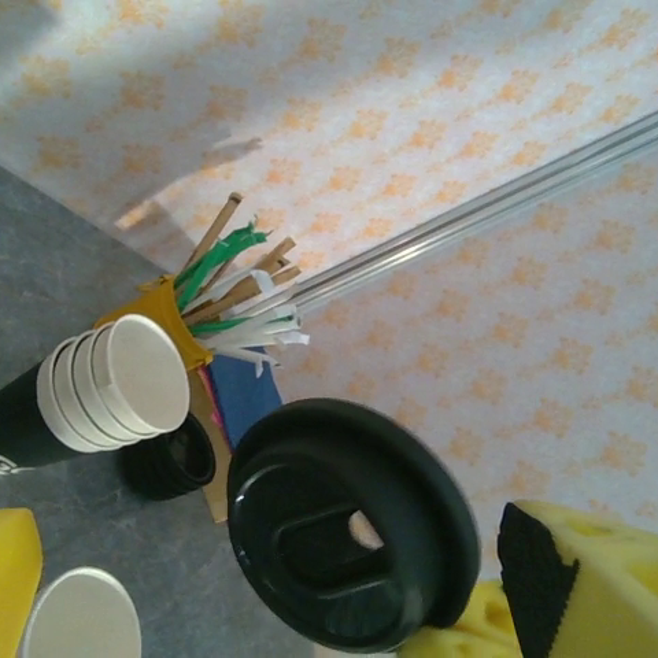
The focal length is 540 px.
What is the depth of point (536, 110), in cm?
72.8
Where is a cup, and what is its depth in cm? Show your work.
Pixel: (140, 376)
Edges: (114, 323), (168, 431)
Span in pixels = √((168 - 114)² + (431 - 323)²) = 121 px
Real span ≈ 8.3 cm
Distance from the camera = focal length · real span / span in pixels = 540 · 8.3 / 121 = 37.0 cm
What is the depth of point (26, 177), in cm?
62.4
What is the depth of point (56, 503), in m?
0.463
